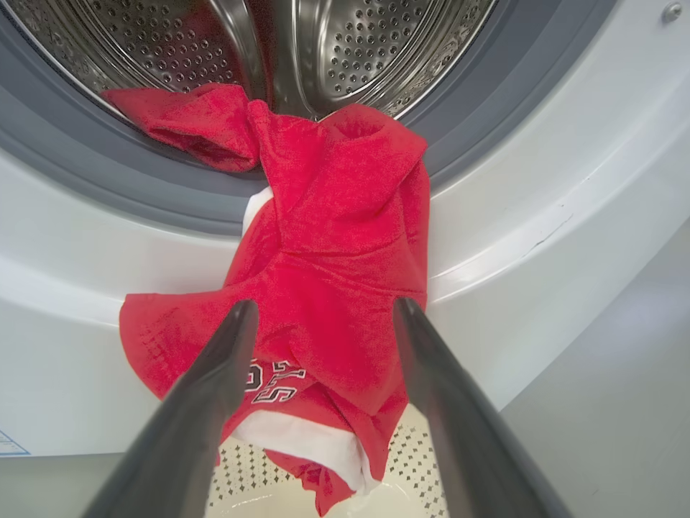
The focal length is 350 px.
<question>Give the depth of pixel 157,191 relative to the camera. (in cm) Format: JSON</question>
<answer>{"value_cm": 22.1}</answer>
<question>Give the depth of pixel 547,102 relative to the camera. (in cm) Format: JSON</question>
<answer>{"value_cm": 19.9}</answer>
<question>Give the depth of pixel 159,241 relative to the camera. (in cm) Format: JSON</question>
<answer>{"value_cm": 24.3}</answer>
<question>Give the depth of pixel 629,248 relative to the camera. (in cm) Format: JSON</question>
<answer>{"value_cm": 24.4}</answer>
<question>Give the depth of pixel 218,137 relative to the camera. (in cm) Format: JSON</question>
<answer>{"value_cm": 22.0}</answer>
